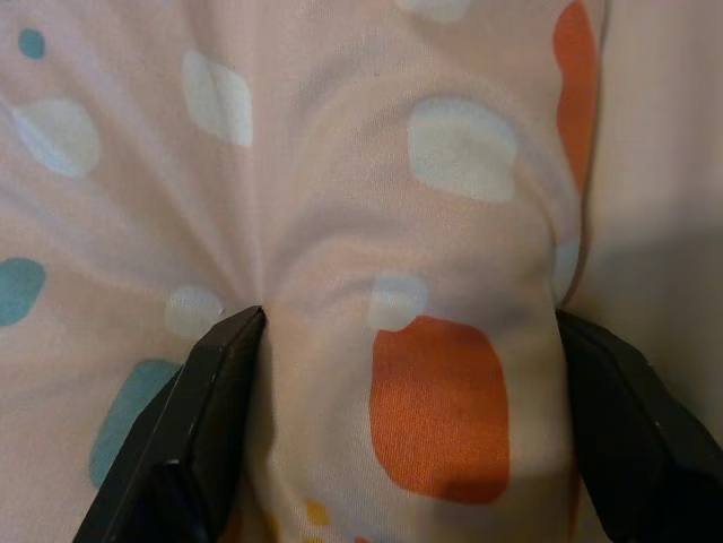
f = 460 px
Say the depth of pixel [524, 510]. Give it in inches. 3.2 in
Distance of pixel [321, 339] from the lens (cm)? 8.6 cm
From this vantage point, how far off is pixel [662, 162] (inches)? 3.7 in
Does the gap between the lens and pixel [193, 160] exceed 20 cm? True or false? false
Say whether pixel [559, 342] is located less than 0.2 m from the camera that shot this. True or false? true
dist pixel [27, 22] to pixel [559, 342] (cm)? 12.2 cm
